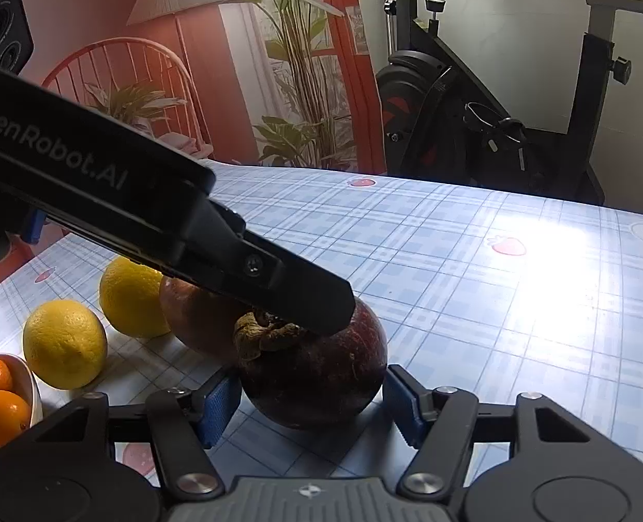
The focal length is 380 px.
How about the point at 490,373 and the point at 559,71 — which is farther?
the point at 559,71

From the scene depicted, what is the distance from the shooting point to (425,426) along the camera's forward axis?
0.090m

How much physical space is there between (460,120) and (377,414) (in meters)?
0.994

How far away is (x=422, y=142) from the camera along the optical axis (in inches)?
43.37

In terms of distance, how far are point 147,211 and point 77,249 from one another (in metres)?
0.437

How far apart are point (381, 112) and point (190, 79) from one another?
1.821 ft

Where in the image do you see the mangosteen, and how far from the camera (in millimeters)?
[313,366], 119 millimeters

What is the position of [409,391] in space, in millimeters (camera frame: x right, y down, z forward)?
(26, 38, 108)

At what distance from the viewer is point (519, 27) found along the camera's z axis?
2.942 ft

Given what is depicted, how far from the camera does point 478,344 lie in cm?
17.8

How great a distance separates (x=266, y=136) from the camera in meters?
0.969

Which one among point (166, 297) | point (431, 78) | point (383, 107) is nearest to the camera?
point (166, 297)

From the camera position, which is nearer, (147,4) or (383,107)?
(147,4)

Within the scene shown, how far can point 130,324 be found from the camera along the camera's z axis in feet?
0.709

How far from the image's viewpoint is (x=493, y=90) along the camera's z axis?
43.00 inches

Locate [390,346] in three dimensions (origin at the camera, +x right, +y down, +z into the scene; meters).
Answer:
(0.036, 0.043, 0.193)

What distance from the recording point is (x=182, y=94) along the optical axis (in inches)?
32.49

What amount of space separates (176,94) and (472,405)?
934mm
